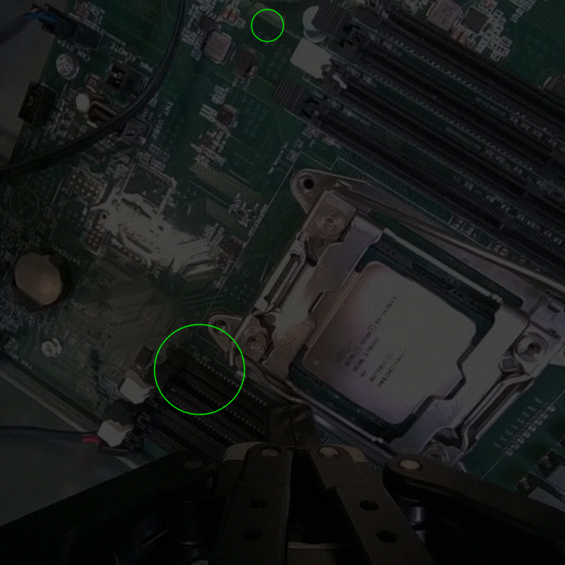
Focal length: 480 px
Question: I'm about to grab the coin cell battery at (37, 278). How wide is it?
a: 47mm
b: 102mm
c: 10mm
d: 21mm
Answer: d: 21mm

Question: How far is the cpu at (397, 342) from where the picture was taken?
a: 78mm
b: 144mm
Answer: b: 144mm

